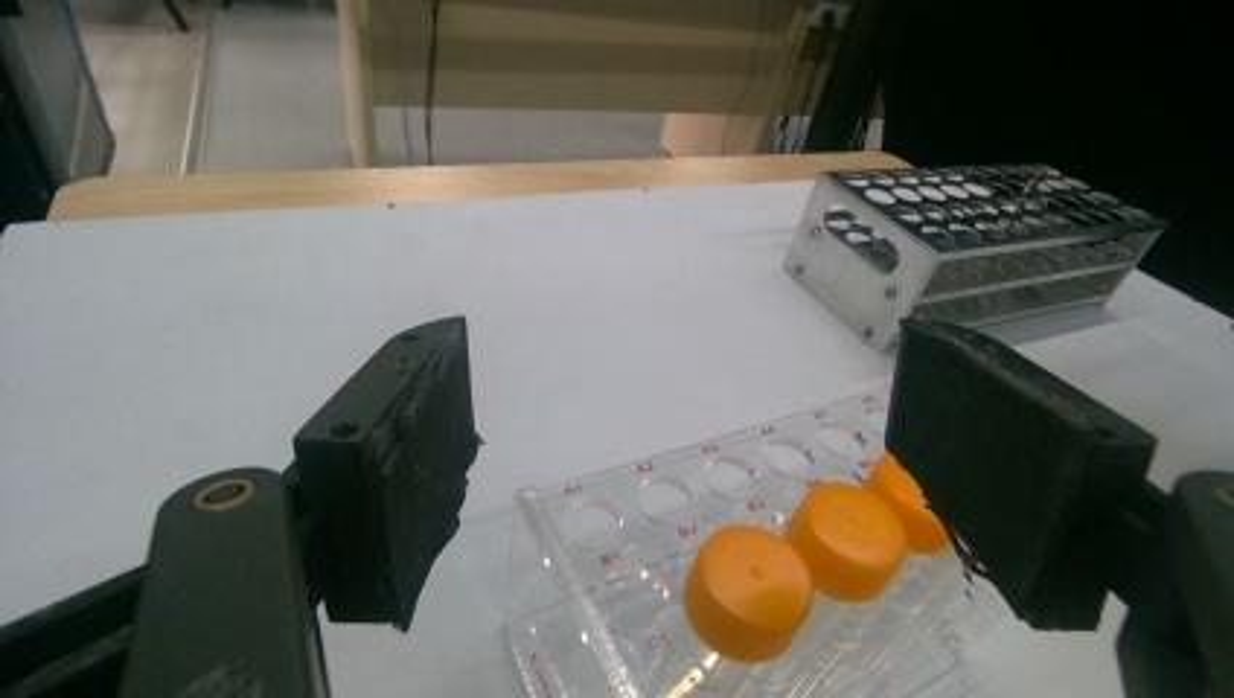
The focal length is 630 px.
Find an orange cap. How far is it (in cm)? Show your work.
Position in the image: (746, 580)
Edge pixels: (719, 652), (776, 537)
Apparent size = √((776 − 719)² + (652 − 537)²) = 128 px
Actual size ≈ 2.2 cm
Distance from the camera = focal length × actual size ÷ apparent size = 630 × 2.2 ÷ 128 = 10.8 cm
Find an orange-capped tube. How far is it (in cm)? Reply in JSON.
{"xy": [889, 484], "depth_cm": 13.1}
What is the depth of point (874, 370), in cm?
37.2
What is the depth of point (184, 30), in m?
2.765
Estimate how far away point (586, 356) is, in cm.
33.9
